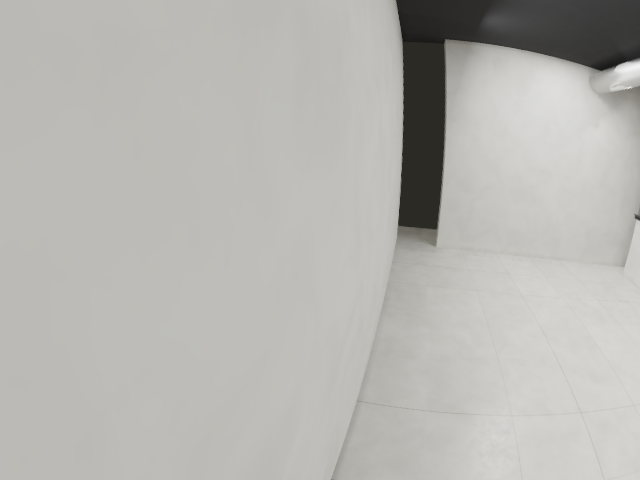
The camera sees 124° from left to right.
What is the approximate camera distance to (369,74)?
0.95 metres

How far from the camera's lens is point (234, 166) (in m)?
0.26

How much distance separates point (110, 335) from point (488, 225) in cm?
472.9

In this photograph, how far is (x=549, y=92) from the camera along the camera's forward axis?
3073 mm

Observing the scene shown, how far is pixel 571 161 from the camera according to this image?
326.3 cm

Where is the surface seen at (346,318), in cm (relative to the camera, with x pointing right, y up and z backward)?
(8.5, -25.3, -93.0)

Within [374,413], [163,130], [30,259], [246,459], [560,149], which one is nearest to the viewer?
[30,259]

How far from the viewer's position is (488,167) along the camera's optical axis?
376.8cm

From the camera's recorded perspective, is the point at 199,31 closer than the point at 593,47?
Yes

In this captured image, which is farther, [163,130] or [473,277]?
[473,277]

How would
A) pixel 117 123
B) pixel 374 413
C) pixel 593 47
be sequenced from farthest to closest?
pixel 593 47 > pixel 374 413 > pixel 117 123

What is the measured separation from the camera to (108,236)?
143 mm

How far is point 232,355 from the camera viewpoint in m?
0.29

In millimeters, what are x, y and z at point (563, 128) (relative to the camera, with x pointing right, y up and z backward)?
(3648, 1670, -3164)

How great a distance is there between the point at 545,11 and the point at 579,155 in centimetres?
241.4

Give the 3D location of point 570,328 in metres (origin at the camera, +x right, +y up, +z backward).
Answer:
(2.509, -0.887, -2.130)

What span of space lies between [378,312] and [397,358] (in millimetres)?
461

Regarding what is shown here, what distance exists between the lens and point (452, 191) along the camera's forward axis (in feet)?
13.29

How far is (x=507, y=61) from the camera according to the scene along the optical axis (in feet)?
10.36

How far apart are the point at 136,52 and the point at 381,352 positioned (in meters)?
2.33

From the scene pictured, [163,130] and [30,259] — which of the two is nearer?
[30,259]

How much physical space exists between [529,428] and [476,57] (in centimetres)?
442.7

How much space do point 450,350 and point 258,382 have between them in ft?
7.25
